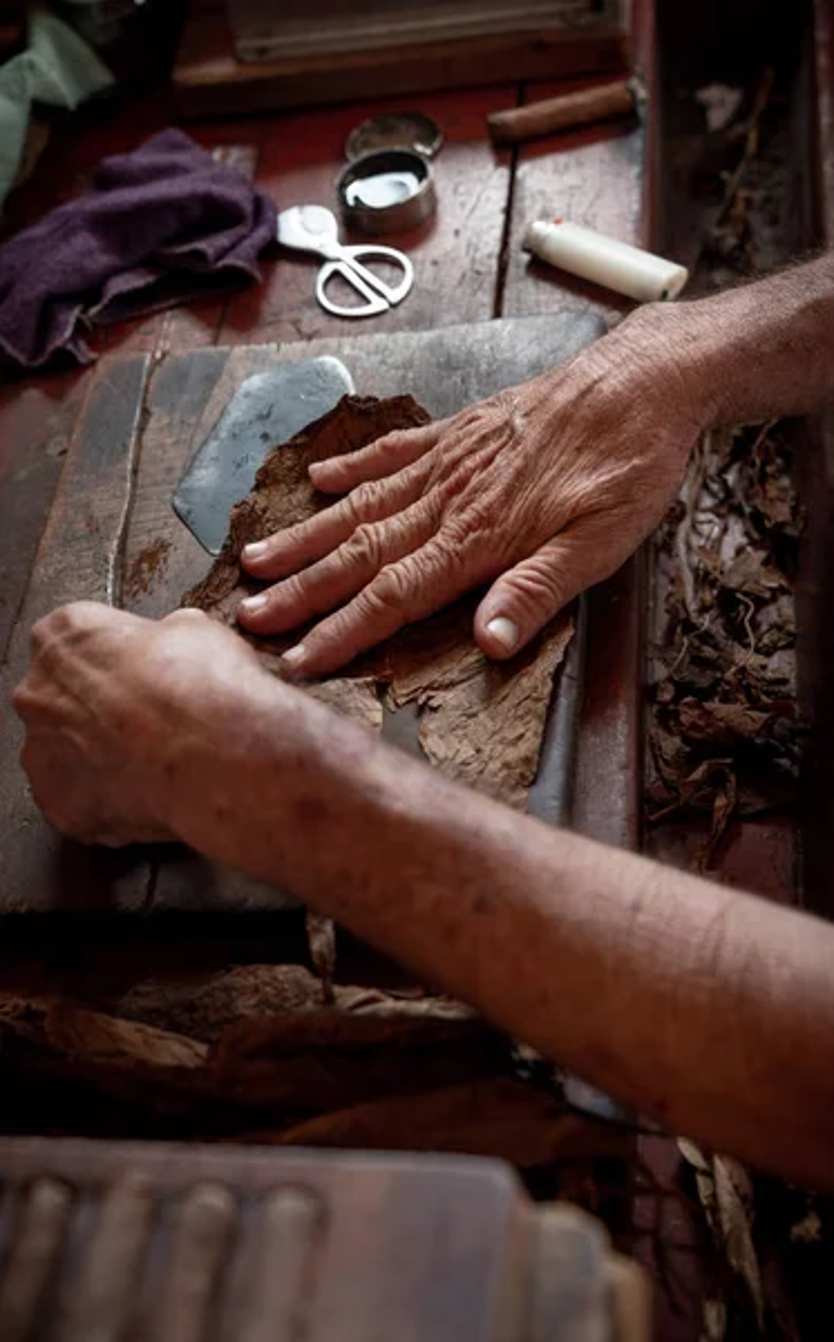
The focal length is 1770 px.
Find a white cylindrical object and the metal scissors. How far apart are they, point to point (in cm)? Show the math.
White cylindrical object: at (604, 260), depth ≈ 83.3 cm
Metal scissors: at (343, 262), depth ≈ 87.6 cm
Difference in the image plane ≈ 12.5 cm
Depth difference = 87.6 - 83.3 = 4.3 cm
Total distance = √(difference in the image plane² + depth difference²) = √(12.5² + 4.3²) = 13.2 cm
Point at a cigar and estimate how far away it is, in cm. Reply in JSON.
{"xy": [564, 112], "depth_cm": 91.4}
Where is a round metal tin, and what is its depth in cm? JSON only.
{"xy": [387, 191], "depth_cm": 89.2}
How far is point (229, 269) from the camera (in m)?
0.89
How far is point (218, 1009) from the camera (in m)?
0.65
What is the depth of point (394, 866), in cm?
60.6
